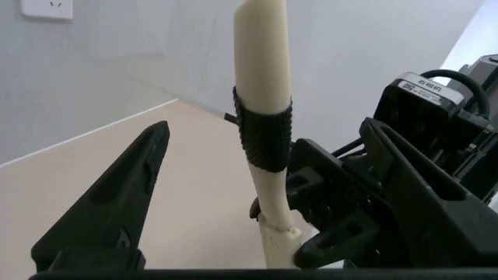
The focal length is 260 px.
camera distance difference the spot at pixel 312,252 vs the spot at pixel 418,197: 5.9 cm.
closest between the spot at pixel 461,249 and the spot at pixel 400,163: The spot at pixel 461,249.
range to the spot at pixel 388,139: 10.7 cm.
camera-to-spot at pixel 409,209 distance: 9.0 cm.
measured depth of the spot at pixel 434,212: 7.7 cm.
